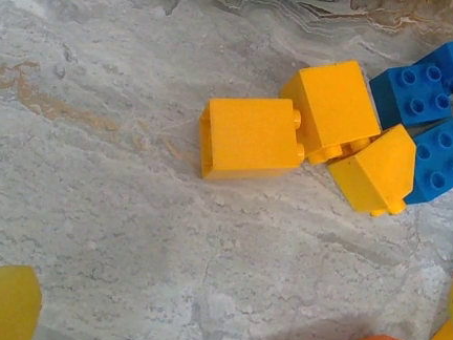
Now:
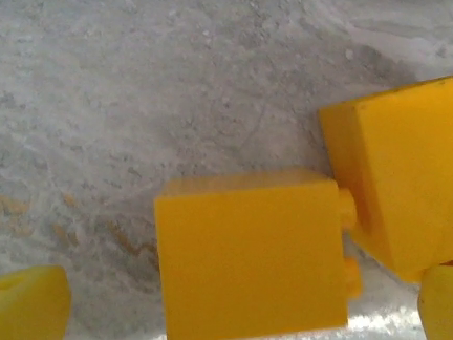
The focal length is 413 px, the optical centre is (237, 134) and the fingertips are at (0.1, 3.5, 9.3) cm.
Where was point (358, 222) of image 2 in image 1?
[301, 129]
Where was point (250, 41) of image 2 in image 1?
[243, 53]
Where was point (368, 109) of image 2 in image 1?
[305, 72]
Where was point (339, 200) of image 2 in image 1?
[293, 114]
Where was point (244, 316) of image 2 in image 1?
[250, 155]
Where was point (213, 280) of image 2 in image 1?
[236, 138]
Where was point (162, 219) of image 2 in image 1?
[213, 108]
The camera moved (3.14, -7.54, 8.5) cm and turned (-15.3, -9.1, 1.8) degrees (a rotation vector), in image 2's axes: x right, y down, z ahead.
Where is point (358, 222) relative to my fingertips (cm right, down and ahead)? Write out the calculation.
Match in image 1: (301, 129)
Lens distortion: small
With the camera's turn undone = (301, 129) rotated by (15.3, 9.1, -1.8) degrees = (373, 10)
Disparity in y = 10 − 222 = -212 px
Pixels from centre = 10 − 134 = -124 px
Depth = (focal length × move down − pixels from centre × move ahead) ÷ disparity = (413 × (-7.54) − (-124) × 8.5) ÷ (-212) = (-3114.02 − (-1054)) ÷ (-212) = -2060.02 ÷ (-212) = 9.7 cm
Right of the camera = (x − centre x) × depth ÷ focal length = (358 − 237) × 9.7 ÷ 413 = 2.8 cm
Down from the camera = (y − centre y) × depth ÷ focal length = (222 − 134) × 9.7 ÷ 413 = 2.1 cm
Offset = (right, down, depth) − fingertips = (2.8, 2.1, 9.7) − (0.1, 3.5, 9.3) = (2.7, -1.4, 0.4) cm
Between the fingers? maybe
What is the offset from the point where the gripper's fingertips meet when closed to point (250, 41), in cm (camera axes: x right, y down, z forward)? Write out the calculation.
Match in image 1: (243, 53)
Lens distortion: small
With the camera's turn undone = (243, 53) rotated by (15.3, 9.1, -1.8) degrees = (309, -75)
Disparity in y = -75 − 41 = -116 px
Pixels from centre = -75 − 134 = -209 px
Depth = (focal length × move down − pixels from centre × move ahead) ÷ disparity = (413 × (-7.54) − (-209) × 8.5) ÷ (-116) = (-3114.02 − (-1776.5)) ÷ (-116) = -1337.52 ÷ (-116) = 11.5 cm
Right of the camera = (x − centre x) × depth ÷ focal length = (250 − 237) × 11.5 ÷ 413 = 0.4 cm
Down from the camera = (y − centre y) × depth ÷ focal length = (41 − 134) × 11.5 ÷ 413 = -2.6 cm
Offset = (right, down, depth) − fingertips = (0.4, -2.6, 11.5) − (0.1, 3.5, 9.3) = (0.3, -6.1, 2.2) cm
Between the fingers? no
